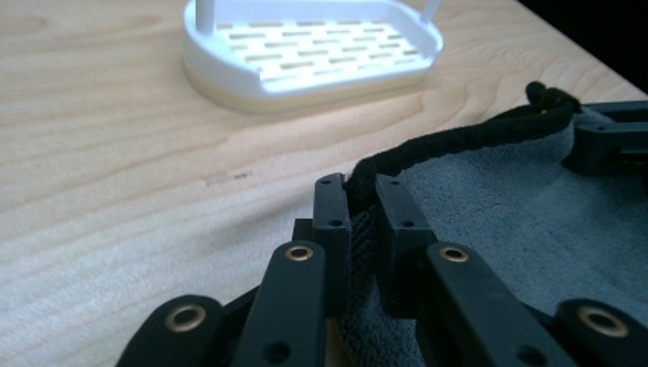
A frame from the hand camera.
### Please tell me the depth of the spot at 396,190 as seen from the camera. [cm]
9.3

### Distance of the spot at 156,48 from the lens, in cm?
16.9

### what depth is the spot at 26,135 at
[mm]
121

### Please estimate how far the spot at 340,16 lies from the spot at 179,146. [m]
0.145

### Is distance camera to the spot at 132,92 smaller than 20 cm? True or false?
true

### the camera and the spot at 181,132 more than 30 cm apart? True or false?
false

